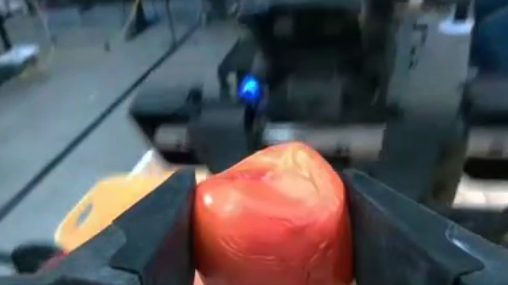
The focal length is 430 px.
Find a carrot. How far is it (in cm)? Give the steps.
Pixel: (269, 222)
Edges: (194, 250), (353, 245)
Size in pixels = √((353 − 194)² + (250 − 245)²) = 159 px
Real size ≈ 3.5 cm
Distance from the camera = focal length × real size ÷ size in pixels = 430 × 3.5 ÷ 159 = 9.5 cm
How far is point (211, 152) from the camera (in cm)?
19.2
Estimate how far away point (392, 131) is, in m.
0.162
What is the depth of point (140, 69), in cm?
376.5
